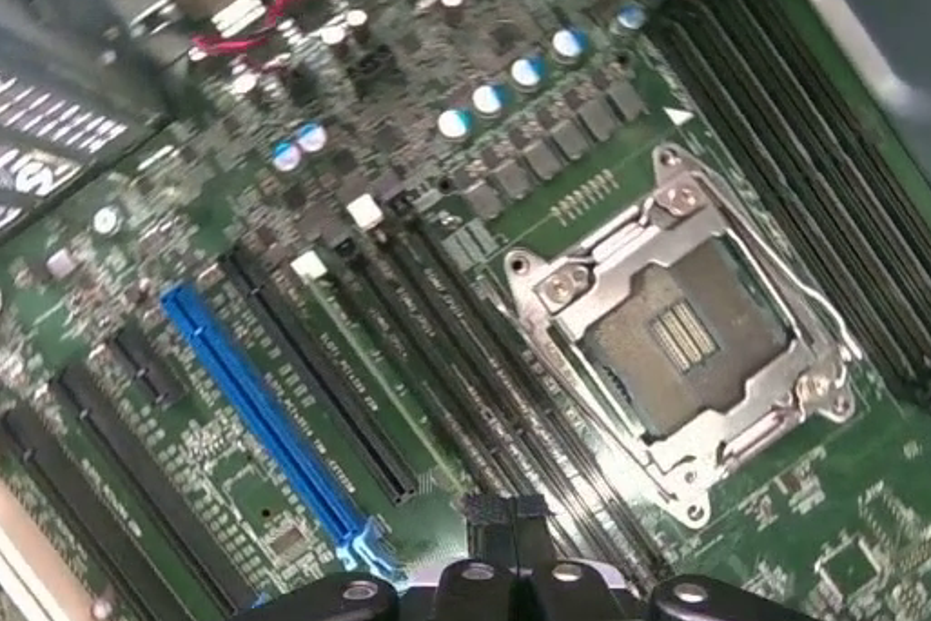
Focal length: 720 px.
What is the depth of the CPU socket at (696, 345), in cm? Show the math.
Actual size ~ 8.4 cm
Edge pixels: (606, 223), (769, 444)
Size in the image = sqrt((769 - 606)**2 + (444 - 223)**2) = 275 px
Distance = focal length * actual size / size in the image = 720 * 8.4 / 275 = 22.0 cm
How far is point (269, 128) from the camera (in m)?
0.22
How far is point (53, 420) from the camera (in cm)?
21.7
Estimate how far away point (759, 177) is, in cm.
21.7
